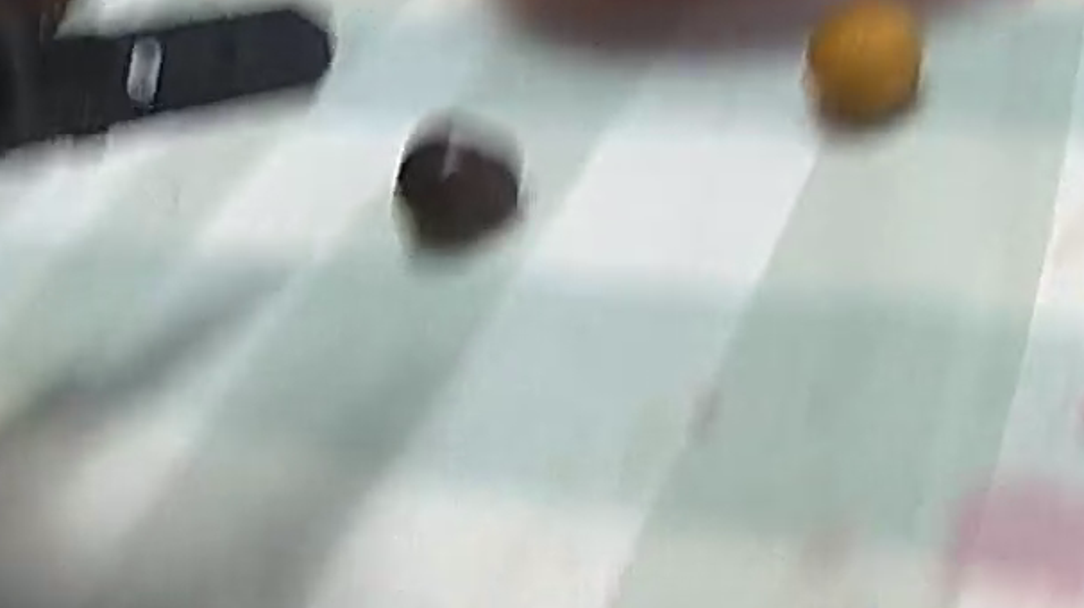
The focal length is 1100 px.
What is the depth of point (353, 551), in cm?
19.5
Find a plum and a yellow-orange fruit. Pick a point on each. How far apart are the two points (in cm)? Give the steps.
Plum: at (458, 186), depth ≈ 23.4 cm
Yellow-orange fruit: at (866, 61), depth ≈ 22.4 cm
Difference in the image plane ≈ 9.2 cm
Depth difference = 23.4 - 22.4 = 1.0 cm
Straight-line distance = √(difference in the image plane² + depth difference²) = √(9.2² + 1.0²) = 9.3 cm
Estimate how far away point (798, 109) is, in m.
0.248
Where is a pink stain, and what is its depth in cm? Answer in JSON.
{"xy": [1054, 535], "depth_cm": 16.1}
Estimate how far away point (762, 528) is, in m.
0.177
